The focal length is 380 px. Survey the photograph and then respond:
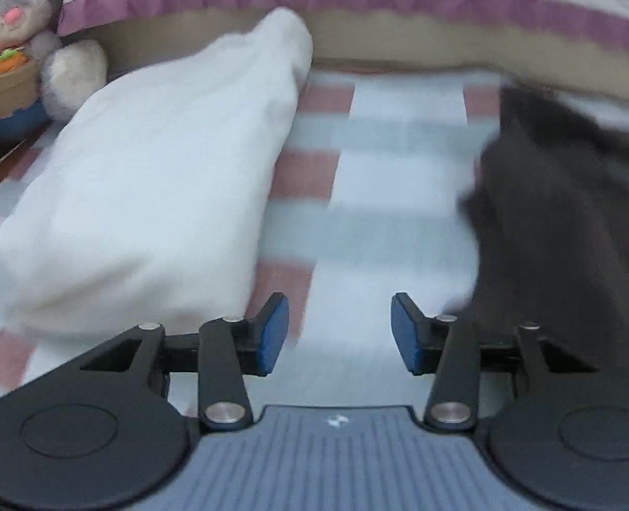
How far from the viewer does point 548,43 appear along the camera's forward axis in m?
0.38

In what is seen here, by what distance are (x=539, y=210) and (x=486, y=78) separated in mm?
256

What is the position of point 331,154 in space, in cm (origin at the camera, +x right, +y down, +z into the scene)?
(1.6, -9.7, 35.9)

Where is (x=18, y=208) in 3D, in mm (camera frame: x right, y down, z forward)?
(-252, -32, 253)

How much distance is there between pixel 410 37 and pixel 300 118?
0.641 ft

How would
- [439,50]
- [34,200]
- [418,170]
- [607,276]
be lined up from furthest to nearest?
[439,50]
[418,170]
[34,200]
[607,276]

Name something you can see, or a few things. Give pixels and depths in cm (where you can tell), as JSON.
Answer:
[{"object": "plush rabbit", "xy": [7, 33]}, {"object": "dark brown garment", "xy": [603, 223]}, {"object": "folded white garment", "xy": [151, 182], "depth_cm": 25.0}]

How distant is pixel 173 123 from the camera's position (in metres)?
0.30

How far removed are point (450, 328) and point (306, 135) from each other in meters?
0.32

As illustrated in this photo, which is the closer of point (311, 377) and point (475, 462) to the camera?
point (475, 462)

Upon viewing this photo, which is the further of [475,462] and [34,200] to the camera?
[34,200]

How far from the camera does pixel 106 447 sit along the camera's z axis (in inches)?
1.95

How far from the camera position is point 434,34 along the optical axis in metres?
0.42

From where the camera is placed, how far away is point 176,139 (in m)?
0.28

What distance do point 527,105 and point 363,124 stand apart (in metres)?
0.17

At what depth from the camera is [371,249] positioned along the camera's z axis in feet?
0.96

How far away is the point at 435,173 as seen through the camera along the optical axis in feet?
1.09

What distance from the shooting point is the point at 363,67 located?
17.79 inches
